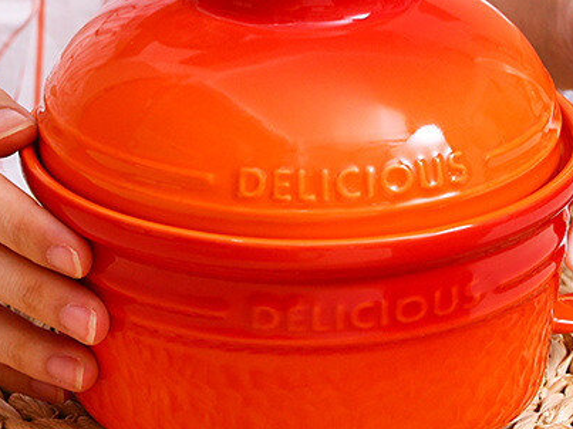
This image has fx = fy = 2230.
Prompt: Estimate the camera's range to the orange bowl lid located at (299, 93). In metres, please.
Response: Approx. 0.546 meters.

